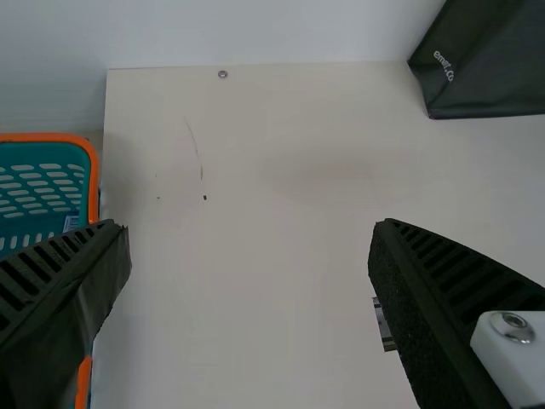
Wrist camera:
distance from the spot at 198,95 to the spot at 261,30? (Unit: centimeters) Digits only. 13.0
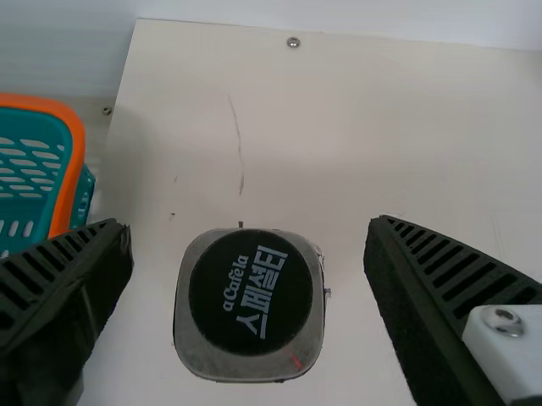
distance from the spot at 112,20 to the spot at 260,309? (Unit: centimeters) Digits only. 38.2
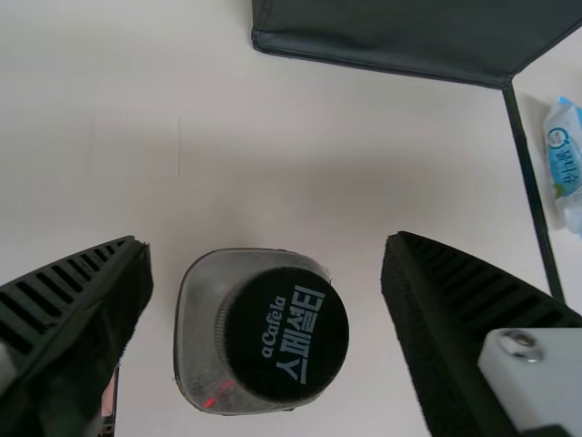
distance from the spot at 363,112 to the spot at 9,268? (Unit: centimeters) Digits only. 30.7
